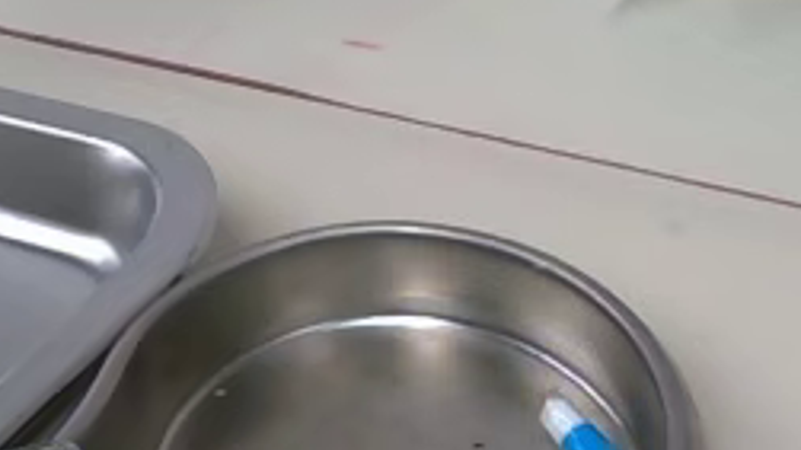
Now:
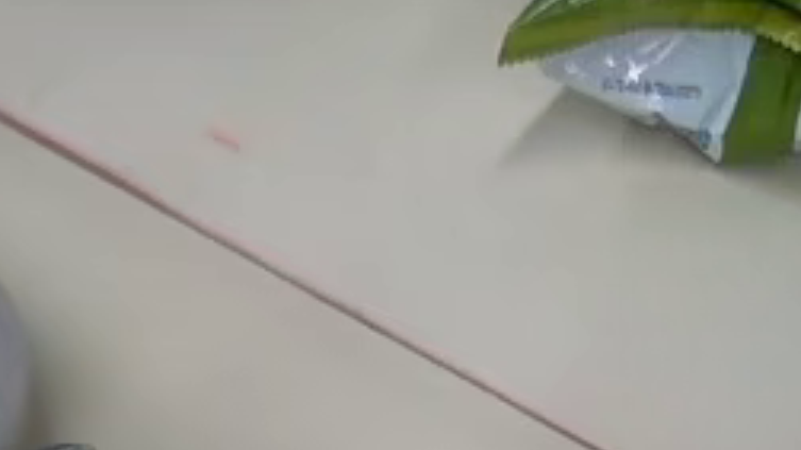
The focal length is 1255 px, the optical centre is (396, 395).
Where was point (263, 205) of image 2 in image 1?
[403, 81]
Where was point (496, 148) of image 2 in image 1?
[606, 4]
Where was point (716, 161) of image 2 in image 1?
out of view
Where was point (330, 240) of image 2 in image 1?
[466, 93]
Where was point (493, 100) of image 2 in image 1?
out of view
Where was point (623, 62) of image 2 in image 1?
out of view
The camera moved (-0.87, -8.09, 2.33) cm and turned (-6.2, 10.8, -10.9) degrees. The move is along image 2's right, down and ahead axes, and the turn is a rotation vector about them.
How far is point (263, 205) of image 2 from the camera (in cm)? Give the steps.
In image 1: (403, 81)
Lens distortion: small
Corrected for the turn = (403, 81) rotated by (6.2, -10.8, 10.9) degrees = (237, -88)
Parallax in y = -88 - 205 = -293 px
Pixels from centre = -88 - 395 = -483 px
Depth = (focal length · move down - pixels from centre · move ahead) / parallax = (1255 · (-8.09) - (-483) · 2.33) / (-293) = (-10152.95 - (-1125.39)) / (-293) = -9027.56 / (-293) = 30.8 cm
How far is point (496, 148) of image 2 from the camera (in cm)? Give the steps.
In image 1: (606, 4)
Lens distortion: small
Corrected for the turn = (606, 4) rotated by (6.2, -10.8, 10.9) degrees = (456, -115)
Parallax in y = -115 - 148 = -263 px
Pixels from centre = -115 - 395 = -510 px
Depth = (focal length · move down - pixels from centre · move ahead) / parallax = (1255 · (-8.09) - (-510) · 2.33) / (-263) = (-10152.95 - (-1188.3)) / (-263) = -8964.65 / (-263) = 34.1 cm
